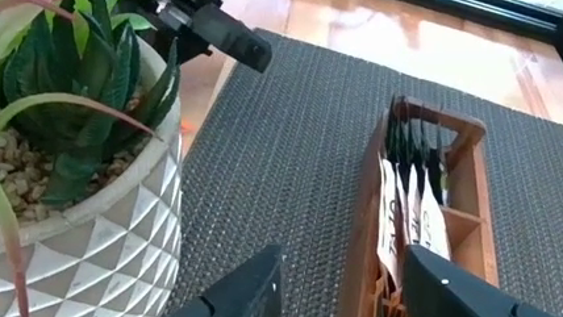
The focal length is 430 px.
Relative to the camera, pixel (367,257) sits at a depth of 23 centimetres.
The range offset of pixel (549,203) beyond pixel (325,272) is 10 centimetres.
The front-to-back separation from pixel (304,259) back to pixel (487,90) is 21 centimetres.
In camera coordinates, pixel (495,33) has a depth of 61 centimetres.
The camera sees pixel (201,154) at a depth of 32 centimetres.
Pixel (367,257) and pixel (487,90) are 35 centimetres apart.
